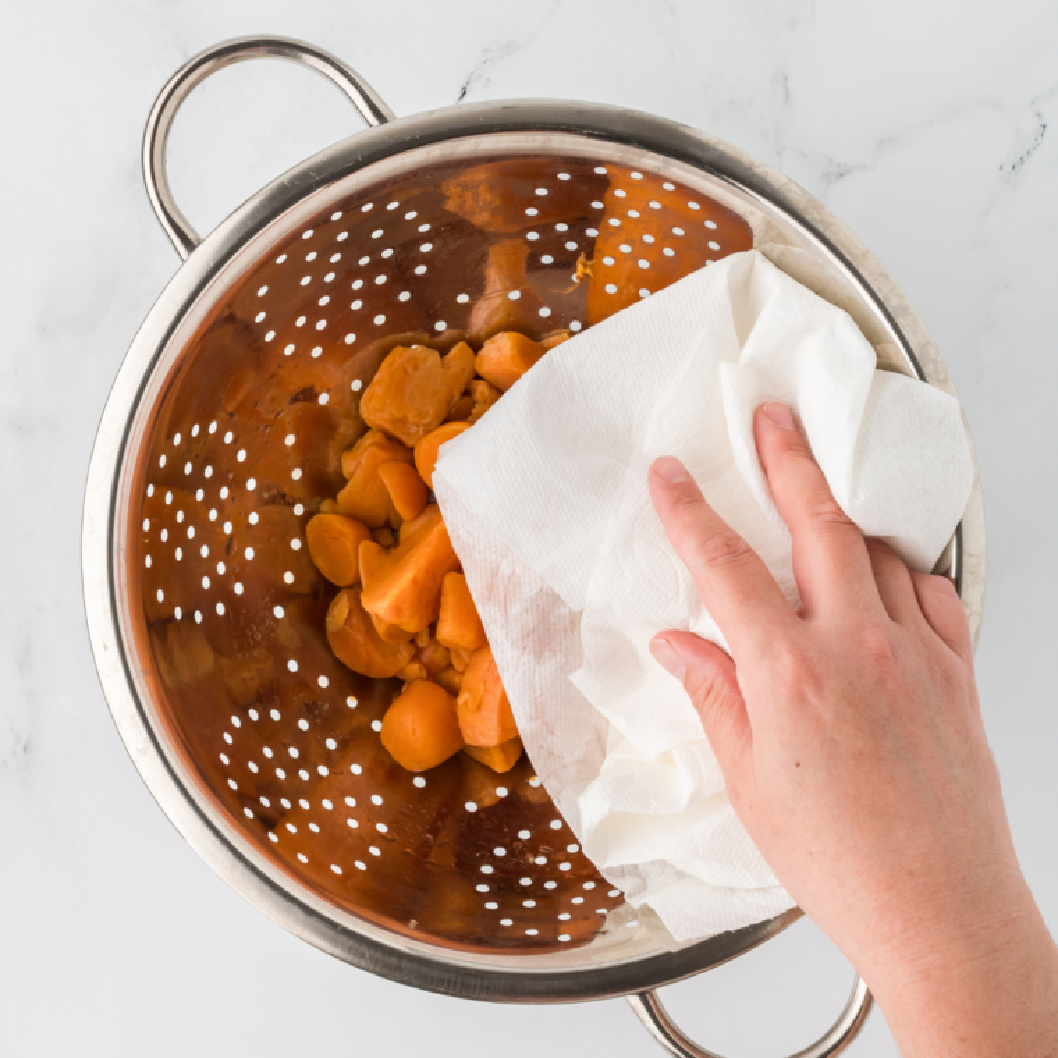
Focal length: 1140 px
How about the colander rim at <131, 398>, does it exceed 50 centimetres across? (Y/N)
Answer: N
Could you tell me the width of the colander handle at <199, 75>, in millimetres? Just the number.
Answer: 67
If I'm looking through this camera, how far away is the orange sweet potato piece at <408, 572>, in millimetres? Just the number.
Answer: 386
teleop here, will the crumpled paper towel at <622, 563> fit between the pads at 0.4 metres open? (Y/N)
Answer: Y
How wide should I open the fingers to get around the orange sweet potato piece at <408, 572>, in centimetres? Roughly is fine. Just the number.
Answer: 3
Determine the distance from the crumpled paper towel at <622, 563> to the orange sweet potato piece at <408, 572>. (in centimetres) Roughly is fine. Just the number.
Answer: 8
